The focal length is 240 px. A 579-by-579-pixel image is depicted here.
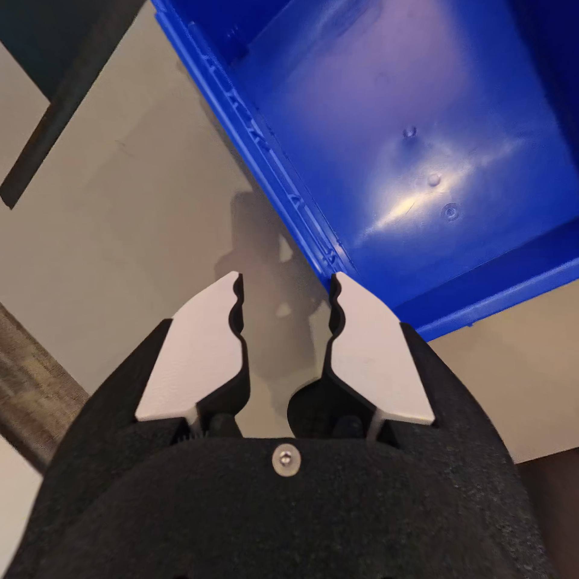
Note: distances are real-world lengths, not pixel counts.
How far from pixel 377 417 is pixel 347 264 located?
0.583 ft

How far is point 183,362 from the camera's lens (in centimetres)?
7.4

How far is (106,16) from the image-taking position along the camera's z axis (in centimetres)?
21.4

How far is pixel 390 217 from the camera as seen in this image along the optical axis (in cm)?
22.0

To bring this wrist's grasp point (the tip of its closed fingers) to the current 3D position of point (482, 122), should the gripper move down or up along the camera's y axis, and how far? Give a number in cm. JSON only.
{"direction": "up", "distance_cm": 12.1}

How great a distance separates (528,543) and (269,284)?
0.23 meters

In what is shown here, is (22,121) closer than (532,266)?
No

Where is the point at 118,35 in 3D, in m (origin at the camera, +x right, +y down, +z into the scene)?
(-0.153, -0.227, 0.217)

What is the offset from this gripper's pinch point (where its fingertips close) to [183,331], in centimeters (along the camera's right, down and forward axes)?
(-3.7, 2.3, -5.8)

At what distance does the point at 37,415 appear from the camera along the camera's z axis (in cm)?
162.7

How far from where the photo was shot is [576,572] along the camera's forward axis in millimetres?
248

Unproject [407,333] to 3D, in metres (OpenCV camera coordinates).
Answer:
(0.043, 0.016, 0.088)

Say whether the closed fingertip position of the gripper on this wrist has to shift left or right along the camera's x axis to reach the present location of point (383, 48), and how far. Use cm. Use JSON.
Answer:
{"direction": "right", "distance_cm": 7.3}

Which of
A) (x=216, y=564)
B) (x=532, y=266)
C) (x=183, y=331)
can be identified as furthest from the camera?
(x=532, y=266)

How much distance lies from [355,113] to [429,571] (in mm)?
253

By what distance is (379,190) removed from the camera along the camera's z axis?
0.706ft

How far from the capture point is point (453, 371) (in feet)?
0.83

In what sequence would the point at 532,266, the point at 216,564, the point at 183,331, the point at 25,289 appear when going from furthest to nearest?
the point at 25,289 > the point at 532,266 > the point at 183,331 > the point at 216,564

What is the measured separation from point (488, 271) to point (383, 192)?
111mm

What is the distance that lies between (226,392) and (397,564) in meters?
0.05

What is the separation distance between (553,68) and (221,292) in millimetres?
276

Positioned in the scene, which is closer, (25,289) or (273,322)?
(273,322)

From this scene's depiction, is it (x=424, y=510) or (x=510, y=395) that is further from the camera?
(x=510, y=395)

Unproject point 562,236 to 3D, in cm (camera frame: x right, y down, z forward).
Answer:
(21.2, -4.1, 18.9)

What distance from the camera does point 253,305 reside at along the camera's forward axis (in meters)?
0.27

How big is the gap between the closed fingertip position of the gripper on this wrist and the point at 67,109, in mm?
300

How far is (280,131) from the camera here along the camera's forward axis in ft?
0.70
